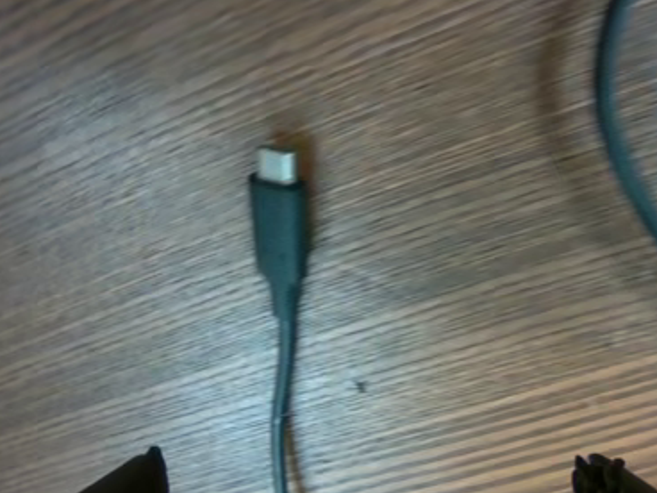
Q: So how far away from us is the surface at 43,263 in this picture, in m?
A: Roughly 0.141 metres
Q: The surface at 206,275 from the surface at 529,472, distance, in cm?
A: Roughly 10.3 centimetres
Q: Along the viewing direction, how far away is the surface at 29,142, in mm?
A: Roughly 127 millimetres
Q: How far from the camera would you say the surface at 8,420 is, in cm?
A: Roughly 17.0 centimetres
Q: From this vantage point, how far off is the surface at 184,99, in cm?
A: Roughly 11.7 centimetres
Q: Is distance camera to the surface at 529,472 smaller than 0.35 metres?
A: Yep
